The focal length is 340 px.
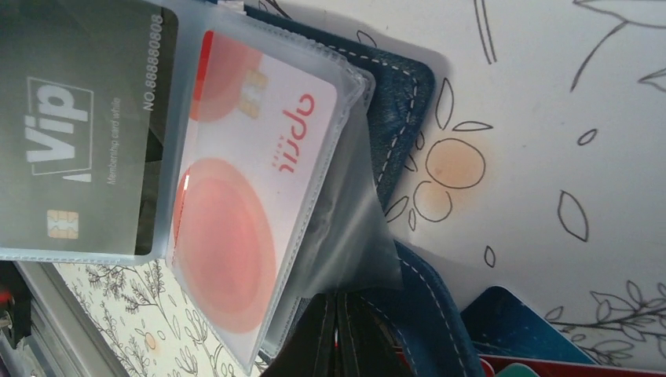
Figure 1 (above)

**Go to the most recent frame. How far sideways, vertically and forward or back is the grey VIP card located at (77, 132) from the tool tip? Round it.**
8 centimetres to the left, then 5 centimetres up, then 2 centimetres forward.

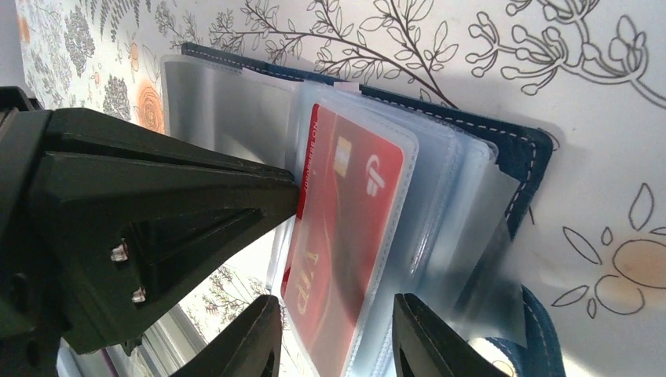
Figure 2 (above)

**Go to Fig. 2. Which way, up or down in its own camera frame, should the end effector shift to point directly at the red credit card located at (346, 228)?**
Up.

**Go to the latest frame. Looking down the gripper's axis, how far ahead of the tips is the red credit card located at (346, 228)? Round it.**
2 centimetres.

